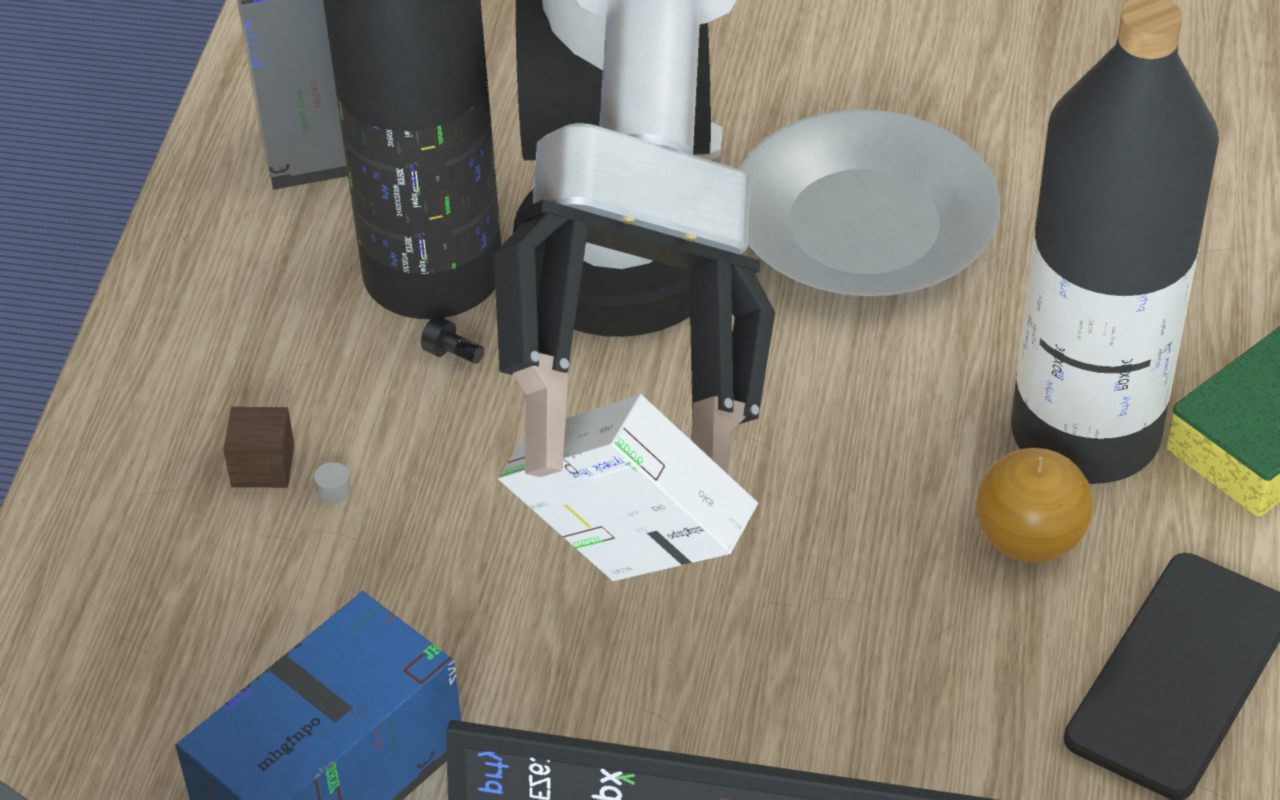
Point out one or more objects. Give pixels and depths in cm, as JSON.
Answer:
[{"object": "box", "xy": [634, 492], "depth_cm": 112.6}, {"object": "bottle", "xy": [1115, 251], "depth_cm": 138.1}]

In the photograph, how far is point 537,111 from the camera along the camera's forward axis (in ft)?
4.88

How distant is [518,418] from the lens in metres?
1.56

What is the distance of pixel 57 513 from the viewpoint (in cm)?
152.2

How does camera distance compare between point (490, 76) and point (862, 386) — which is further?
point (490, 76)

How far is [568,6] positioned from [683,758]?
1.568ft

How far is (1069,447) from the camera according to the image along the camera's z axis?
150.2 centimetres

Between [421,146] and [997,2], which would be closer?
[421,146]

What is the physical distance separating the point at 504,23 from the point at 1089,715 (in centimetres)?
66.9

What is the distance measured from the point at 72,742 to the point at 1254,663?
635 millimetres

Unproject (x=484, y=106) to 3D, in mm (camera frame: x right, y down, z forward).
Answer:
(-90, -170, 1531)

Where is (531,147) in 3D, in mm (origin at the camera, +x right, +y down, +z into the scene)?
(-62, -144, 1507)

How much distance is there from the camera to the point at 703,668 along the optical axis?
1439mm

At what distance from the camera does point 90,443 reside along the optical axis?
1557 mm

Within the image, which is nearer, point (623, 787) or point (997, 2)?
point (623, 787)

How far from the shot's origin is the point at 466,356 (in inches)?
62.23

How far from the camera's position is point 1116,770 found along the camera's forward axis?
4.542 ft

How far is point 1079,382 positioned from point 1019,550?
0.323 feet
